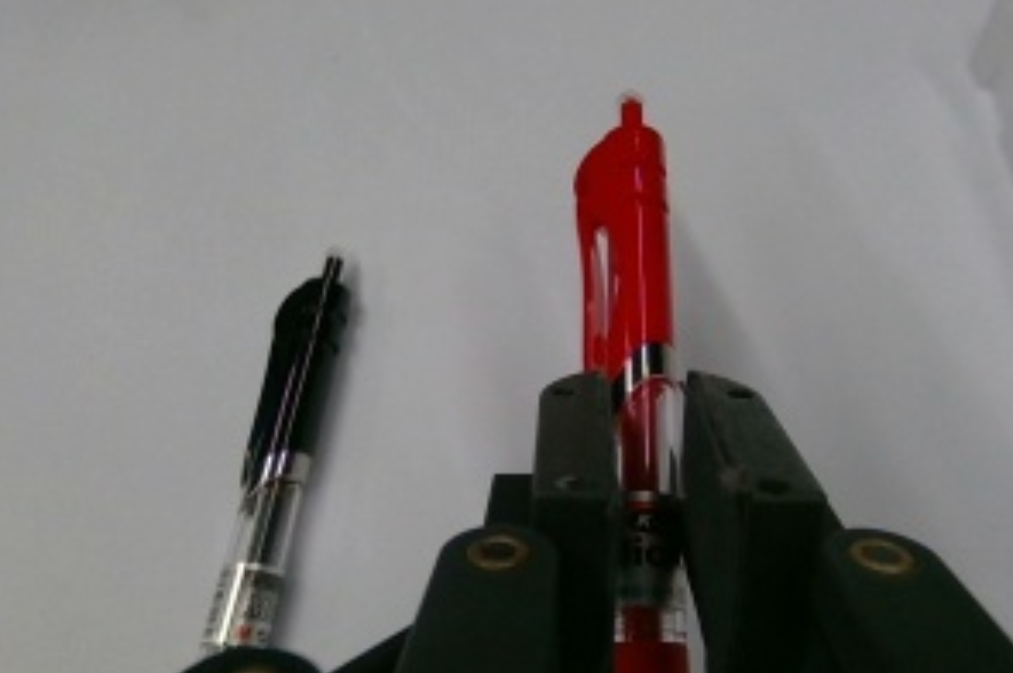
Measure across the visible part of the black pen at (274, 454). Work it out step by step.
Real size: about 1.3 cm
Opposite edges: (249, 449), (309, 463)
Size in pixels = sqrt((309 - 249)^2 + (463 - 449)^2) = 62 px
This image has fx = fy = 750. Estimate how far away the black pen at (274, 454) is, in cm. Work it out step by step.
Distance = focal length * real size / size in pixels = 750 * 1.3 / 62 = 15.7 cm
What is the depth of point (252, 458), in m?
0.158
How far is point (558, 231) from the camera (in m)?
0.188
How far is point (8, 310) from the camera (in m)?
0.191
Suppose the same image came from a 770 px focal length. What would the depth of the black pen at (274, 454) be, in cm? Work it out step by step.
Distance = focal length * real size / size in pixels = 770 * 1.3 / 62 = 16.1 cm
